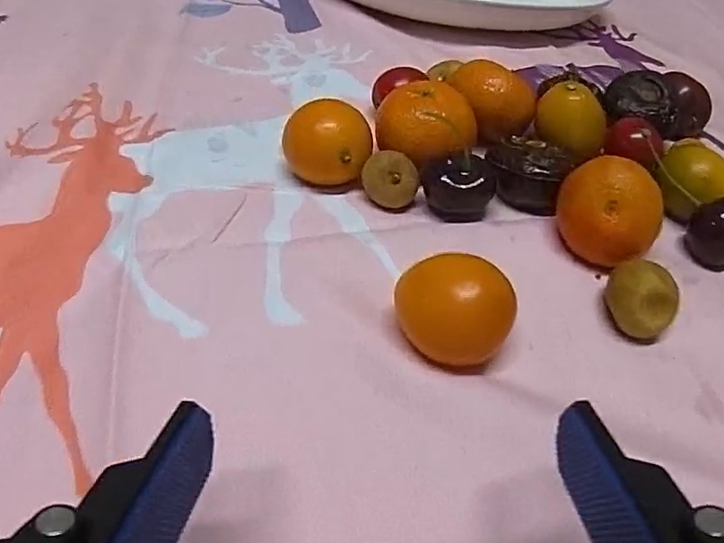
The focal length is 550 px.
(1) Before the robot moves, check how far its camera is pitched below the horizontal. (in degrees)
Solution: Around 48°
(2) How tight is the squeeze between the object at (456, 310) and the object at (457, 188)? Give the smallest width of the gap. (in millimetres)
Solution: Around 50 mm
